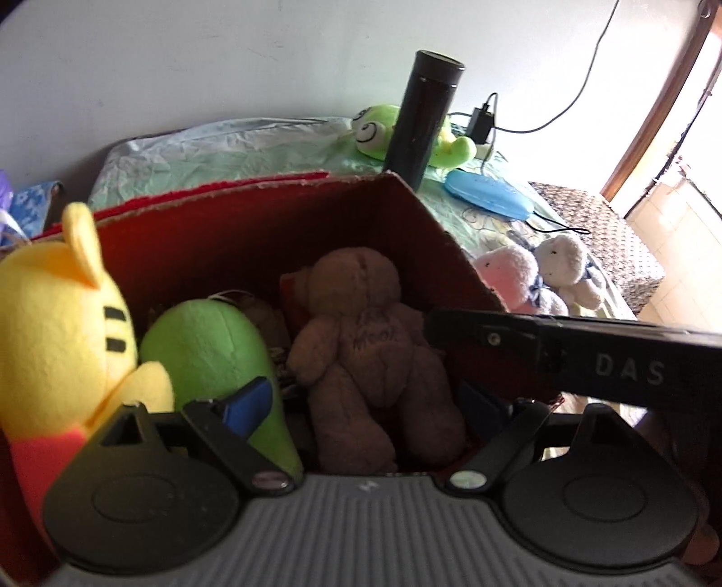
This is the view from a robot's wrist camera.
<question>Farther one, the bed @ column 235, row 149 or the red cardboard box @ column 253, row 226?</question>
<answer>The bed.</answer>
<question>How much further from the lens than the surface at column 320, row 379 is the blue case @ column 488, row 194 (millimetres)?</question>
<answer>307 millimetres.</answer>
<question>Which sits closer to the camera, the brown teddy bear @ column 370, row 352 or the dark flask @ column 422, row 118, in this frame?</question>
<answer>The brown teddy bear.</answer>
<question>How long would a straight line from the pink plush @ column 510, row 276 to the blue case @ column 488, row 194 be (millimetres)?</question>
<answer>229 millimetres.</answer>
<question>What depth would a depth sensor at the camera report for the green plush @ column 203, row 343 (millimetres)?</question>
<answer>151 millimetres.</answer>
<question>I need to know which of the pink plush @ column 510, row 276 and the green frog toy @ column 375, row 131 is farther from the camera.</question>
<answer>The green frog toy.</answer>
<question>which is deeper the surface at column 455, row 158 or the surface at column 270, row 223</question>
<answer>The surface at column 455, row 158.</answer>
